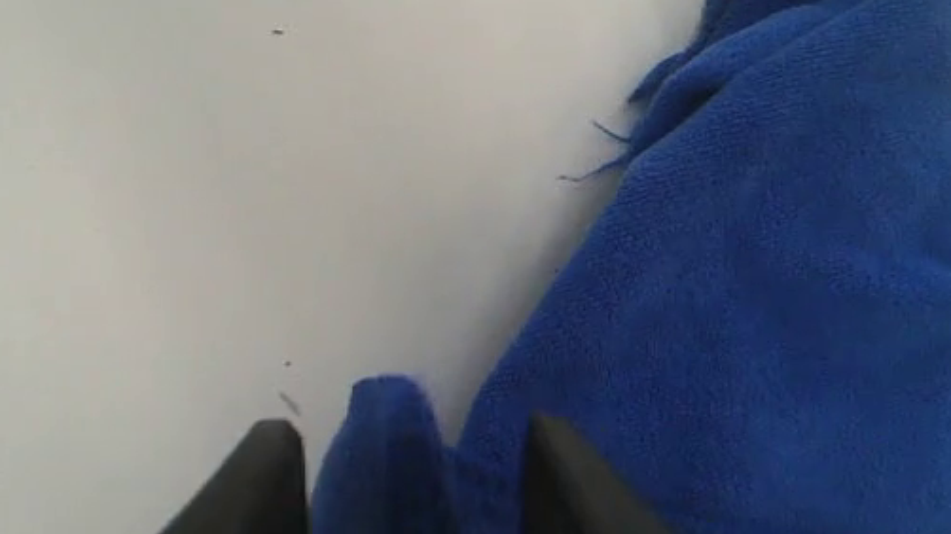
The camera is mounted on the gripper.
* **the cloth at pixel (771,336) left or right of hand:** right
* **axial distance tip to the cloth at pixel (771,336):** 9.0 cm
